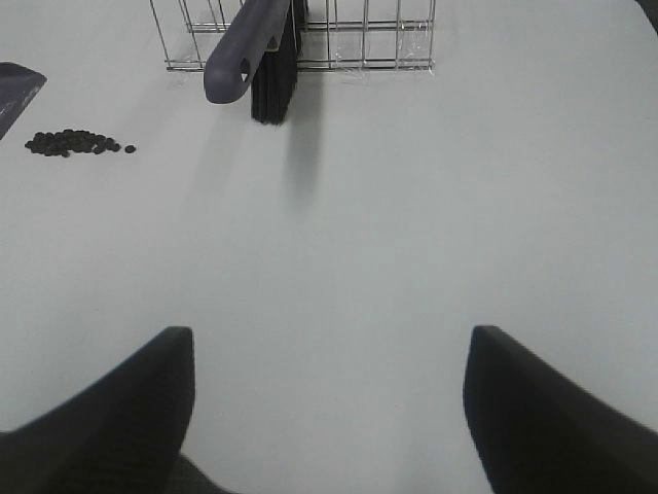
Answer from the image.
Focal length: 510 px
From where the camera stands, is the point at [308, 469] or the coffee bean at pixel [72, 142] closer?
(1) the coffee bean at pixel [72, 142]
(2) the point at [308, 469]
(2) the point at [308, 469]
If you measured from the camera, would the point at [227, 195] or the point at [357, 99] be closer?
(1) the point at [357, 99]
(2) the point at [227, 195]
(2) the point at [227, 195]
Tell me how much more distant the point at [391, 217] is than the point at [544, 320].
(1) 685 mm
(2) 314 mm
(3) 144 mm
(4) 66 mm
(4) 66 mm
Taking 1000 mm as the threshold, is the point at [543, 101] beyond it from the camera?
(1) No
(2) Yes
(1) No
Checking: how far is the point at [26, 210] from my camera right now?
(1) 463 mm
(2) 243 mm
(1) 463 mm
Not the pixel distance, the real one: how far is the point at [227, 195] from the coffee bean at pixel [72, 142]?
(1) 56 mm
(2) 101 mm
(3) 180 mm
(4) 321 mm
(3) 180 mm
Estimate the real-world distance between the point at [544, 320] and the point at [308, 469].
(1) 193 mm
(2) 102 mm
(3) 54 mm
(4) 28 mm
(1) 193 mm
